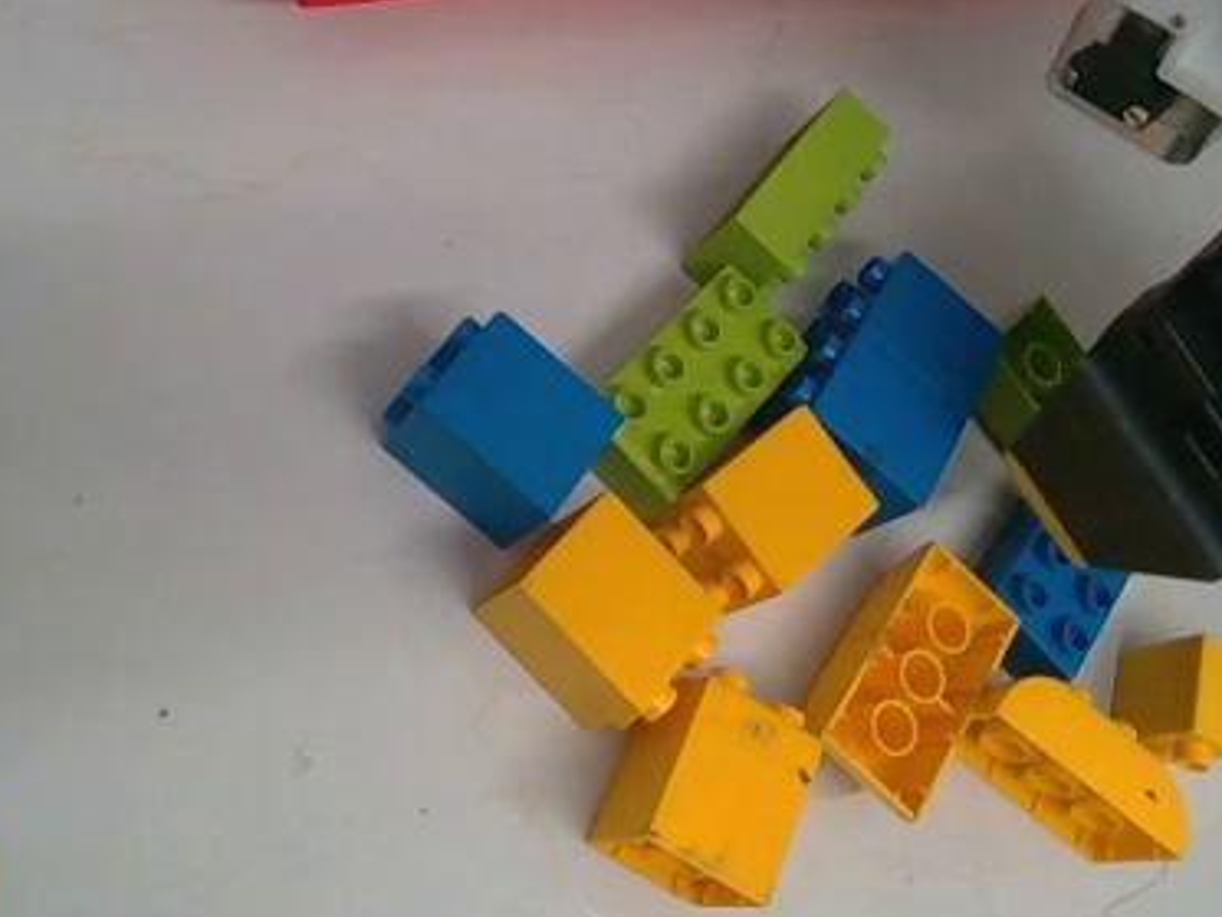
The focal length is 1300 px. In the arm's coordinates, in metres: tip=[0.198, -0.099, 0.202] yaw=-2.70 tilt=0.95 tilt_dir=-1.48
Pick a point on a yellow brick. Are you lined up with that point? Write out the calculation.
Yellow brick: pixel (602, 616)
Spot straight below the gripper: (209, 902)
Gap right in the picture ≈ 0.071 m
Gap up in the picture ≈ 0.056 m
Picture right, in the arm's axes = (cos(yaw), sin(yaw)) = (cos(-2.70), sin(-2.70)) = (-0.904, -0.427)
Picture up, in the arm's axes = (-sin(yaw), cos(yaw)) = (0.427, -0.904)
Move = gap right × picture right + gap up × picture up = 0.071 × (-0.904, -0.427) + 0.056 × (0.427, -0.904) = (-0.040, -0.081) m
New position = tip + move = (0.198, -0.099) + (-0.040, -0.081) = (0.158, -0.180) m
Distance to move = √((-0.040)² + (-0.081)²) = 0.090 m
Lined up (within 0.02 m)? 0.090 ≥ 0.02, so no
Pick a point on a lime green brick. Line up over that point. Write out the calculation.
Lime green brick: pixel (1039, 359)
Spot straight below the gripper: (209, 902)
Gap right in the picture ≈ 0.215 m
Gap up in the picture ≈ 0.145 m
Picture right, in the arm's axes = (cos(yaw), sin(yaw)) = (cos(-2.70), sin(-2.70)) = (-0.904, -0.427)
Picture up, in the arm's axes = (-sin(yaw), cos(yaw)) = (0.427, -0.904)
Move = gap right × picture right + gap up × picture up = 0.215 × (-0.904, -0.427) + 0.145 × (0.427, -0.904) = (-0.132, -0.223) m
New position = tip + move = (0.198, -0.099) + (-0.132, -0.223) = (0.066, -0.322) m
Distance to move = √((-0.132)² + (-0.223)²) = 0.259 m
Lined up before moving (within 0.02 m)? 0.259 ≥ 0.02, so no
